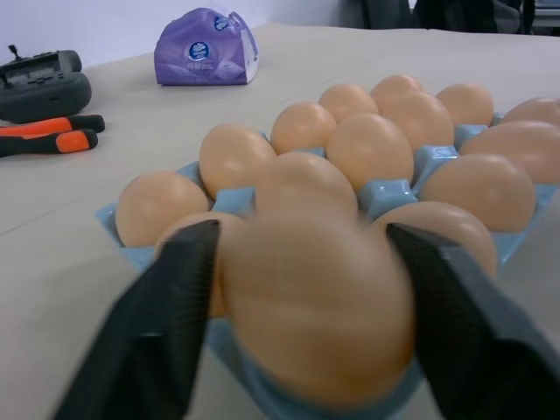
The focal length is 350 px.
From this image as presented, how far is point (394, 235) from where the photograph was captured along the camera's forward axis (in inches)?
3.80

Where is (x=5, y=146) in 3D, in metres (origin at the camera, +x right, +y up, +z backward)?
(-0.239, 0.057, -0.297)

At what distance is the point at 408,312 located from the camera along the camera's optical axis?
0.076 metres

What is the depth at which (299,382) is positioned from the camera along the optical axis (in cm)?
7.5

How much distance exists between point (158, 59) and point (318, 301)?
445 mm

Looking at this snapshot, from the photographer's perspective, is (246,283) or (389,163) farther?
(389,163)

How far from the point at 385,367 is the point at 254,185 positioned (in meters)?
0.101

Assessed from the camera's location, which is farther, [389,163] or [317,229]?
[389,163]

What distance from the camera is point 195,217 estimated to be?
0.128 metres

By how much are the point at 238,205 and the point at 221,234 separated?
0.045 meters

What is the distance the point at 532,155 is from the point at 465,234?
8.2cm

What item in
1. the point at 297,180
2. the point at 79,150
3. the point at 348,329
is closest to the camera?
the point at 348,329

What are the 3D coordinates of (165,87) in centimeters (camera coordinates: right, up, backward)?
(-15.4, 16.8, -46.4)

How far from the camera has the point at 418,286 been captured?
78 mm

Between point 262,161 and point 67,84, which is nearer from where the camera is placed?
point 262,161

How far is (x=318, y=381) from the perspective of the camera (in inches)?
2.88

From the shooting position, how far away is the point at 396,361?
0.074 metres

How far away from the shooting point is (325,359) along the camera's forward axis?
72 mm

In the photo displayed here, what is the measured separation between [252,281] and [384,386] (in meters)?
0.038

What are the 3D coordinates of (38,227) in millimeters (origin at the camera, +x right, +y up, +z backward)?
(-144, -9, -203)

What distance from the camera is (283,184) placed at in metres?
0.138

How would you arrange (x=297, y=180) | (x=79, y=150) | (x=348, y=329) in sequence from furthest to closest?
(x=79, y=150) → (x=297, y=180) → (x=348, y=329)
